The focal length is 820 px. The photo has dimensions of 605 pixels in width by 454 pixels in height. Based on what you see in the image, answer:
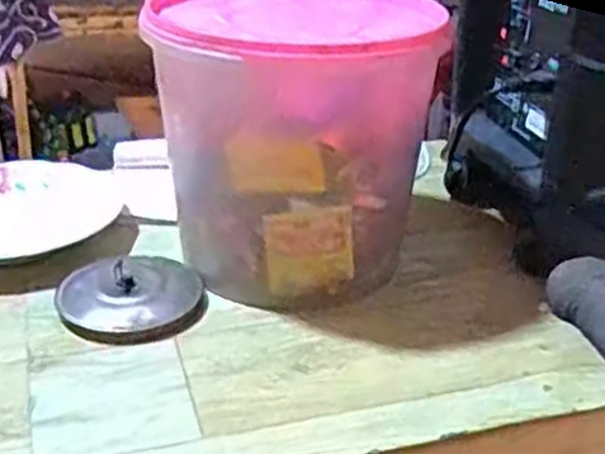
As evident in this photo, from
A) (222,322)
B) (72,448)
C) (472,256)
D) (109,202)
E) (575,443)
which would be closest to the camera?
(72,448)

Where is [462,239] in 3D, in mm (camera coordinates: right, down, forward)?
(164, 12, 835)

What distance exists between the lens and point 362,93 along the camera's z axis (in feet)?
2.12

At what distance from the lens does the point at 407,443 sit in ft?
1.85

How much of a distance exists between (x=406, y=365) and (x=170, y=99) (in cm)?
29.0

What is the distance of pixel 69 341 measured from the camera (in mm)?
659

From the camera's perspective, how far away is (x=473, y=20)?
32.66 inches

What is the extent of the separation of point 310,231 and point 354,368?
0.384ft

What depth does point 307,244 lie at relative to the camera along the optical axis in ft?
2.23

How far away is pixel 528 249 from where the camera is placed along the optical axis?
2.487 ft

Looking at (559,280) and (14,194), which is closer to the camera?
(559,280)

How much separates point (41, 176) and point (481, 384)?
20.70 inches

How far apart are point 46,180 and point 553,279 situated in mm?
527

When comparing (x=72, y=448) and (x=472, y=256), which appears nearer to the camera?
(x=72, y=448)

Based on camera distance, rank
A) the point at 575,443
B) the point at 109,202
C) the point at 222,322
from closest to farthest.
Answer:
the point at 575,443 → the point at 222,322 → the point at 109,202

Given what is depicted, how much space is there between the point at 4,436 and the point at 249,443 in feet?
0.55

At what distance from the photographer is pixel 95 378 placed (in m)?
0.62

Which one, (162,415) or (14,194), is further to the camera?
(14,194)

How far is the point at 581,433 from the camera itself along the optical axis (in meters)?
0.61

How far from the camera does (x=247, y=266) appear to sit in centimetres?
70.2

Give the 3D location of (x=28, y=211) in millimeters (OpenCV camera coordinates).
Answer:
(-296, -17, 890)

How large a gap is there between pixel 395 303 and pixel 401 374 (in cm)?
10.8

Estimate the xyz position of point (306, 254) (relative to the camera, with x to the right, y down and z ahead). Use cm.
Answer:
(0.3, 2.3, 68.7)
